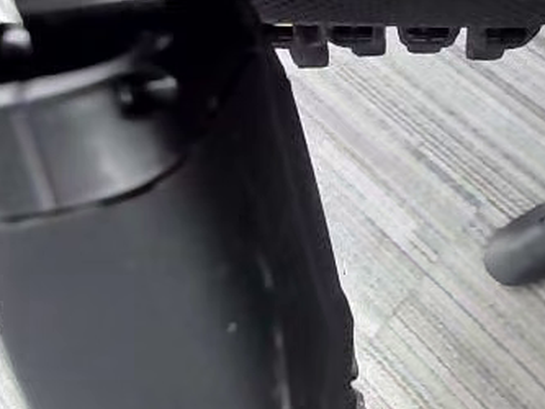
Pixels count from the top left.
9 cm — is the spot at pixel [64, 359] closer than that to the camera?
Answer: yep
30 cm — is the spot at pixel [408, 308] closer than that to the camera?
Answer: nope
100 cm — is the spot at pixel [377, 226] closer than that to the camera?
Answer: yep
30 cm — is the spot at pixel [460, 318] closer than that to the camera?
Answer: nope
